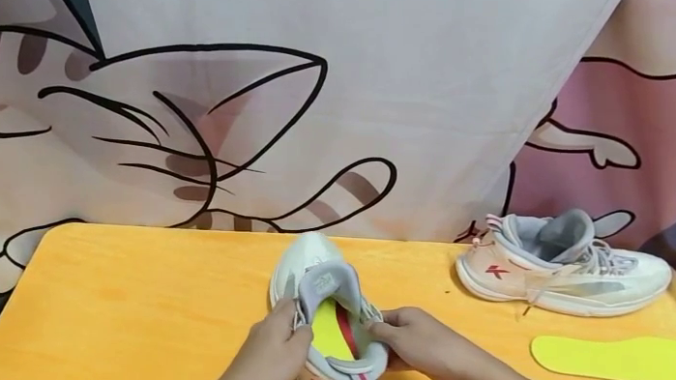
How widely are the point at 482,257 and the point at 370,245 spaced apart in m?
0.170

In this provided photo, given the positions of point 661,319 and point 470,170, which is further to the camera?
point 661,319

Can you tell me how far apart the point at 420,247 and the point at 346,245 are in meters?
0.118

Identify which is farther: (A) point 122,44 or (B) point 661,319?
(B) point 661,319

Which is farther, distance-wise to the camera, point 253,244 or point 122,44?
point 253,244

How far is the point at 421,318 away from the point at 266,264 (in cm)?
29.8

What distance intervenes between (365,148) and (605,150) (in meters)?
0.301

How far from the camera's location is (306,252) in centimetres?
62.5

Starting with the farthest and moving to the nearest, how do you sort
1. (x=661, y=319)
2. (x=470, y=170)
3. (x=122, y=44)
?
(x=661, y=319) > (x=470, y=170) > (x=122, y=44)

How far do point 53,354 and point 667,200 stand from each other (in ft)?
2.762

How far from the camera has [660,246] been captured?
2.467 feet

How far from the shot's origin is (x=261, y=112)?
1.883ft

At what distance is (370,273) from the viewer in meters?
0.719

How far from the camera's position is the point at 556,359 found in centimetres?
63.7

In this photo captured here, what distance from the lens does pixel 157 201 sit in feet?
2.230

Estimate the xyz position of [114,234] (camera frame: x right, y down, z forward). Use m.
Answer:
(-0.369, 0.079, 0.696)

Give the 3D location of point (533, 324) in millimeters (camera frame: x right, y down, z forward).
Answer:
(267, 209, 663)

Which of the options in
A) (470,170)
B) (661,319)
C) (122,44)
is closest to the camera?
(122,44)

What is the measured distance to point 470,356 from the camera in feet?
1.368

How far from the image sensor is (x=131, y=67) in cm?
50.4

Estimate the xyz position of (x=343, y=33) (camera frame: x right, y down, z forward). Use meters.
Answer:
(0.002, -0.176, 0.498)

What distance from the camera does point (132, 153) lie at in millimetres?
601

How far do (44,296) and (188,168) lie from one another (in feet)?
1.006
